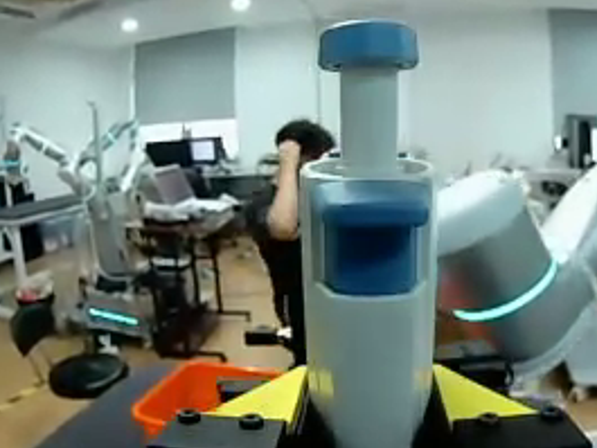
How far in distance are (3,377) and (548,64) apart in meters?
5.599

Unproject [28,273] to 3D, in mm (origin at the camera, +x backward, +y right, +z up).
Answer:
(-4071, -2617, -507)

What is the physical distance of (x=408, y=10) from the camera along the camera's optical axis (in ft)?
15.878

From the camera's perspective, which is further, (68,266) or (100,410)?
(68,266)

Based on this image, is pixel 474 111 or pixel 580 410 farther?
pixel 474 111

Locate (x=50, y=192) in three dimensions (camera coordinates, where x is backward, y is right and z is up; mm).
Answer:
(-5023, -2894, 315)

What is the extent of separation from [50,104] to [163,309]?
3.663 m

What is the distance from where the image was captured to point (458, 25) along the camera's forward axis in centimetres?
472.7

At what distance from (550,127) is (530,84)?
53.1cm

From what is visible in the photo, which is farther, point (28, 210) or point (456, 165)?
point (456, 165)

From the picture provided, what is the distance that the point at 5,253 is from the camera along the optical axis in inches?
166.01

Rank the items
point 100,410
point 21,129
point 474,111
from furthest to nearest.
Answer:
point 474,111 → point 21,129 → point 100,410

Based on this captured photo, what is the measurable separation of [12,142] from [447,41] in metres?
4.363

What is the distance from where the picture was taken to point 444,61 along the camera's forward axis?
4.853 meters

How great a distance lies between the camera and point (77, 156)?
2.701 metres

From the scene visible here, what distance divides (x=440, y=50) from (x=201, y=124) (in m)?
3.047

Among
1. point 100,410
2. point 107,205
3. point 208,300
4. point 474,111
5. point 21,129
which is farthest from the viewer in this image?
point 474,111

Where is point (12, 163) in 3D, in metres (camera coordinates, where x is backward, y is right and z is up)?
(-2.563, -1.784, 0.336)

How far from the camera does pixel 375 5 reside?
15.434 feet

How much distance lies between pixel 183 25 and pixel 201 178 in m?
1.875

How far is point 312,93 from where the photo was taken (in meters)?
5.415

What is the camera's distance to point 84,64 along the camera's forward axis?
5.465m

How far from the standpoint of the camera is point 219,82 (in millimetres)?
5739
